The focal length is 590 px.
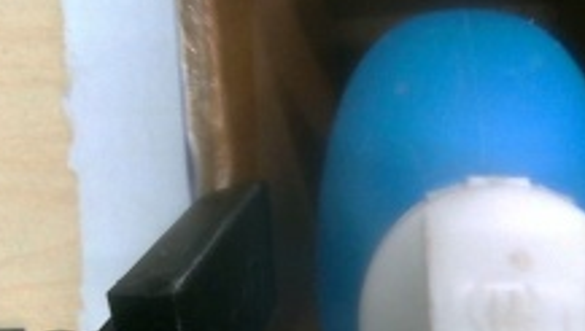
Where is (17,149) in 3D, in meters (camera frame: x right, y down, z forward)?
(-0.130, -0.007, 0.313)

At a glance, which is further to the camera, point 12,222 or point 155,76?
point 12,222

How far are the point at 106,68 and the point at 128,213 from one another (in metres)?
0.07

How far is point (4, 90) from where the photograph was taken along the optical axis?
0.31 m

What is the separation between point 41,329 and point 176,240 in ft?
0.87

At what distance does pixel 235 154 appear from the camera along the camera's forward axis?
0.316ft

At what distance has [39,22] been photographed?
1.014 feet

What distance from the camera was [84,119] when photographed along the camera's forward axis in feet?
0.97

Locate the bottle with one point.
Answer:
(475, 283)

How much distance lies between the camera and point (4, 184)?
0.32 m

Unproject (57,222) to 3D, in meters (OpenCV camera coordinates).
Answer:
(-0.111, 0.028, 0.308)

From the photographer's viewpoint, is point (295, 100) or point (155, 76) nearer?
point (295, 100)

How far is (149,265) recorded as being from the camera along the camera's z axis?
0.07 meters

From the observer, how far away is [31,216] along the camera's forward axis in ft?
1.02

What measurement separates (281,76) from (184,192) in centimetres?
14.5

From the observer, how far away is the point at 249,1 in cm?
12.7

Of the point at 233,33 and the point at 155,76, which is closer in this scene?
the point at 233,33
